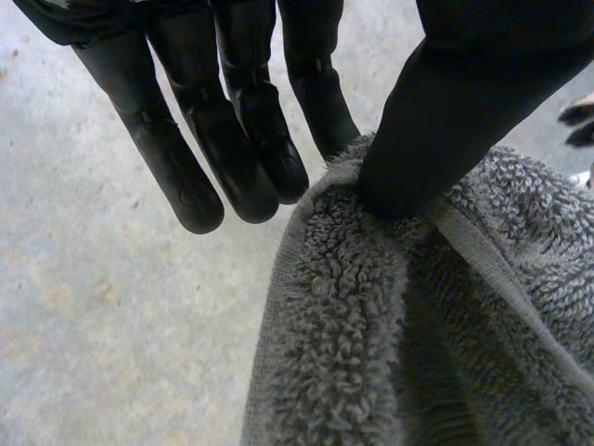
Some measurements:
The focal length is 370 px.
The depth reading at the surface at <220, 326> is 61.2 centimetres.
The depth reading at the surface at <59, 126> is 58.2 centimetres.
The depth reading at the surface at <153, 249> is 59.8 centimetres.
